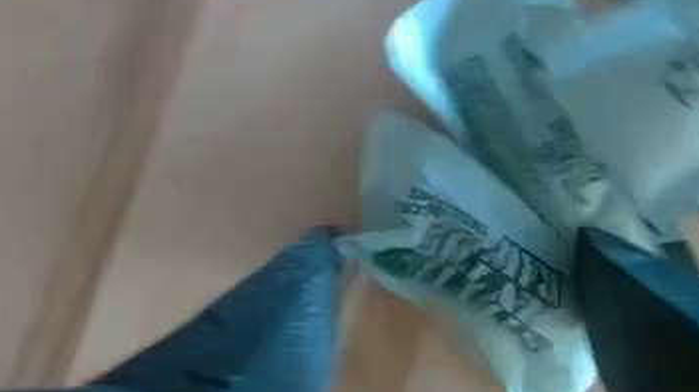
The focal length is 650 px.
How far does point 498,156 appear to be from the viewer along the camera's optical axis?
0.305ft

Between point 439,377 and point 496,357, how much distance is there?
0.012 metres

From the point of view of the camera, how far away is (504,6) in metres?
0.088

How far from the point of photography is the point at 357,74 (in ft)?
0.320

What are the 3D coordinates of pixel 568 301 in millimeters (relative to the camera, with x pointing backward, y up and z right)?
(-98, -16, 34)

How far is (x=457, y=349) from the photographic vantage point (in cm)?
10.2

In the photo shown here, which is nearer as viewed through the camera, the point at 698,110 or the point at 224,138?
the point at 698,110

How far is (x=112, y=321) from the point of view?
4.26 inches

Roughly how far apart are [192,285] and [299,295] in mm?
30

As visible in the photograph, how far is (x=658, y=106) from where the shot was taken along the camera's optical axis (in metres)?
0.081

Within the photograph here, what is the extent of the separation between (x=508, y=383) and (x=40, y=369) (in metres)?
0.074

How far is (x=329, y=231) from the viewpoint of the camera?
0.103m

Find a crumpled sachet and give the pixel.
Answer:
(478, 285)

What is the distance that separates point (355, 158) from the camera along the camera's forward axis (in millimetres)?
100

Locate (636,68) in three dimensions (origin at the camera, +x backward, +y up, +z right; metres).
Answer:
(-0.081, 0.017, 0.038)
